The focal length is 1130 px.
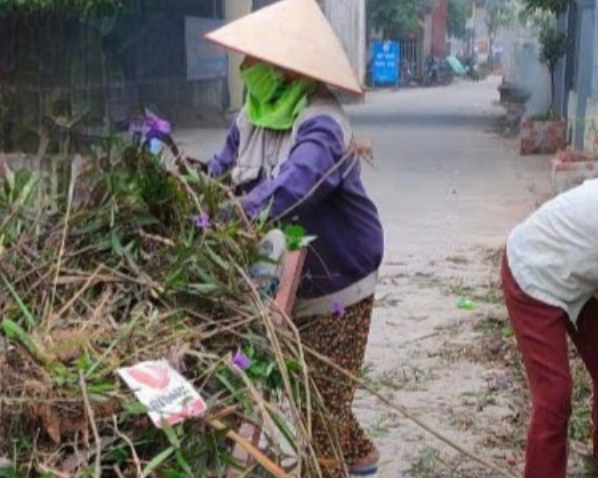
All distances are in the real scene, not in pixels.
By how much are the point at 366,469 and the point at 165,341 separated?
75.0 inches

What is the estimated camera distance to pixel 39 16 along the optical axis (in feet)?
49.1

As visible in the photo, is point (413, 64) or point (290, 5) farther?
point (413, 64)

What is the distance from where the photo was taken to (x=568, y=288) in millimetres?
3443

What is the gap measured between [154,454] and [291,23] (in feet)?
5.87

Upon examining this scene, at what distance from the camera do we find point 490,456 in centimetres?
450

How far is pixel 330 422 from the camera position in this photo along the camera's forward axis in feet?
8.33

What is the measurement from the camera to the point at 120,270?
269cm

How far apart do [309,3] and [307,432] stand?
176 cm

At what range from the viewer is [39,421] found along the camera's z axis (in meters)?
2.20

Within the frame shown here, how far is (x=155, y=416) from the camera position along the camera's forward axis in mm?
2146

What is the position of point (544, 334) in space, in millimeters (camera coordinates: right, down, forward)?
(769, 300, 3499)

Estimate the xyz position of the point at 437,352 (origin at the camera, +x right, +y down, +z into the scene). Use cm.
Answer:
(74, 61, 600)

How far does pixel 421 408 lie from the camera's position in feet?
16.7

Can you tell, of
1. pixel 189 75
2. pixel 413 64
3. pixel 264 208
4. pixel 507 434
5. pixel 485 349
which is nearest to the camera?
pixel 264 208

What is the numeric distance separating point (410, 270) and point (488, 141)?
1183cm

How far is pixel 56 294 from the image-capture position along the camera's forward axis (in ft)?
8.47

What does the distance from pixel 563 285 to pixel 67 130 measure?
1.54 m

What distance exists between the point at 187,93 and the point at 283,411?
69.2 feet

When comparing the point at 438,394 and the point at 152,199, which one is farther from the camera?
the point at 438,394

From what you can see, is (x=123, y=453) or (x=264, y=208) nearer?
(x=123, y=453)

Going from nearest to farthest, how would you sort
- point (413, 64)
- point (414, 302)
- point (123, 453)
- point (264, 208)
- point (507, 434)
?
point (123, 453) → point (264, 208) → point (507, 434) → point (414, 302) → point (413, 64)

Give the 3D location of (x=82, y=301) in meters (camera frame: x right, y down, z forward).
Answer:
(-0.49, 0.14, 2.57)
